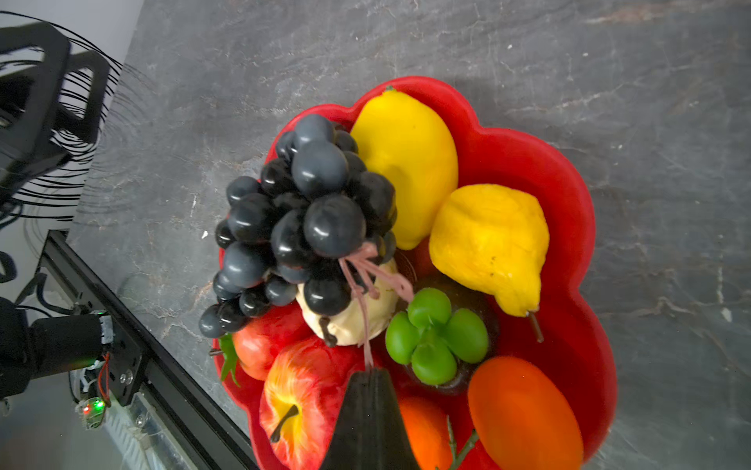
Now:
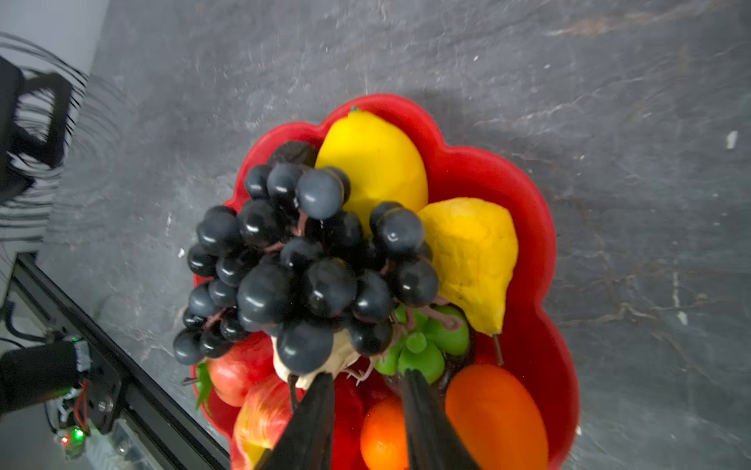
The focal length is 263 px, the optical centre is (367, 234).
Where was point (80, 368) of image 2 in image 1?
[103, 340]
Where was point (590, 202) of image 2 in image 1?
[628, 192]
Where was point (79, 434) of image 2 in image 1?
[99, 404]
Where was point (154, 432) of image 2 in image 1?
[170, 407]
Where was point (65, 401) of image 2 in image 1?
[87, 372]
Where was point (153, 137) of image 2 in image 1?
[182, 122]
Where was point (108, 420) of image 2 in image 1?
[127, 392]
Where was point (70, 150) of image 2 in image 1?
[102, 135]
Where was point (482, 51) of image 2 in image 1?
[517, 39]
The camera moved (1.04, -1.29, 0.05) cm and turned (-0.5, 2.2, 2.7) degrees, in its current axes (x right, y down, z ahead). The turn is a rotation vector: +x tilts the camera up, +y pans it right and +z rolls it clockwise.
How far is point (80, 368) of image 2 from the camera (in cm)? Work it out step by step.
In image 1: (103, 340)
Lens distortion: small, but non-square pixels can throw off triangulation
Depth by eye ≈ 32.1 cm
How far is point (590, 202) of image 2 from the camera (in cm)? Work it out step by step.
In image 1: (628, 192)
Lens distortion: small
Without the rotation = (628, 192) rotated by (0.5, -2.2, -2.7) degrees = (607, 180)
Parallax in y = 180 - 202 = -22 px
Pixels from centre = 180 - 234 = -54 px
Depth = (focal length · move down - pixels from centre · move ahead) / parallax = (263 · (-1.29) - (-54) · 0.05) / (-22) = (-339.27 - (-2.7)) / (-22) = -336.57 / (-22) = 15.3 cm
